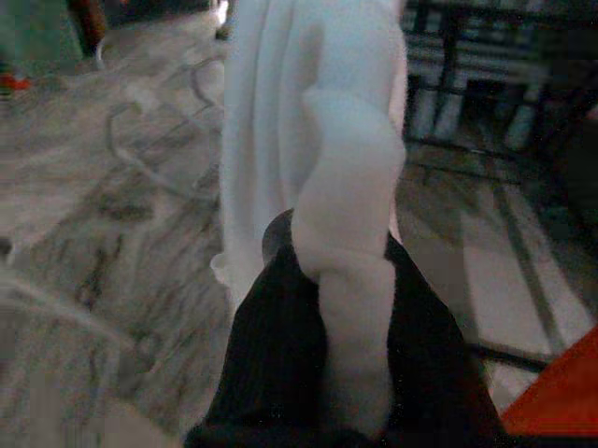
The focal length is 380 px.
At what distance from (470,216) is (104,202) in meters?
1.055

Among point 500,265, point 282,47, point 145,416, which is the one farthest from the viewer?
point 500,265

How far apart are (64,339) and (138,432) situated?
27.5cm

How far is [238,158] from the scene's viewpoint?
4.61 inches

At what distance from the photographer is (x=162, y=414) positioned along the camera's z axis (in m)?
0.705

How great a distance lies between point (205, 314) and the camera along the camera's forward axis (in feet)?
2.787

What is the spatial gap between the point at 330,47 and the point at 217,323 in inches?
32.79

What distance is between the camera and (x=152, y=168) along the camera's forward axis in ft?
3.930

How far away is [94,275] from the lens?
2.988 feet

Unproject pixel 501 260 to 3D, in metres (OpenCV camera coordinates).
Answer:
(0.524, 0.107, 0.964)

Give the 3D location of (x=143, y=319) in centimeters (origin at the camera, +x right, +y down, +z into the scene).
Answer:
(-34.3, 22.4, 83.8)

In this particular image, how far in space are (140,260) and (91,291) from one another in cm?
12.8

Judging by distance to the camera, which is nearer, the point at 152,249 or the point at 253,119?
the point at 253,119

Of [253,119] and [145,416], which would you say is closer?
[253,119]

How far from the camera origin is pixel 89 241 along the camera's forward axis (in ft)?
3.228

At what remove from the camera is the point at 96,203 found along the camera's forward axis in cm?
108.1

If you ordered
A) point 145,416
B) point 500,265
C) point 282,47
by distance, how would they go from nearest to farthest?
point 282,47
point 145,416
point 500,265

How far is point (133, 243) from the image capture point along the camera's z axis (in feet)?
3.227

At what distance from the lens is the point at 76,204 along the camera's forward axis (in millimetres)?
1075

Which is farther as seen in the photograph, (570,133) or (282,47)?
(570,133)

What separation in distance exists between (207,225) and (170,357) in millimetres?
370

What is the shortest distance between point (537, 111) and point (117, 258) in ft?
4.448

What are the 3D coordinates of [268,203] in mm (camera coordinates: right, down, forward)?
(-9, -5, 113)
